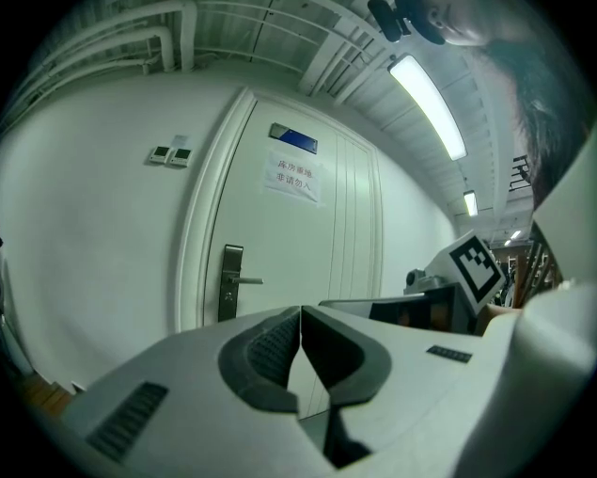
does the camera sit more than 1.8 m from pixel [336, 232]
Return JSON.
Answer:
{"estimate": false}
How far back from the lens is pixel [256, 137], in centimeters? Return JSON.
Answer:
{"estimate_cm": 61.5}
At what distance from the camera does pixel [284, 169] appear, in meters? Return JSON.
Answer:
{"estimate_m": 0.662}
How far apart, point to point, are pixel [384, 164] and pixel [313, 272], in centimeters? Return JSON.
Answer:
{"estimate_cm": 118.1}
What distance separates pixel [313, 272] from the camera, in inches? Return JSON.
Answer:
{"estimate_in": 26.5}
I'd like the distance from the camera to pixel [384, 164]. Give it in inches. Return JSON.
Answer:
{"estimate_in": 42.8}
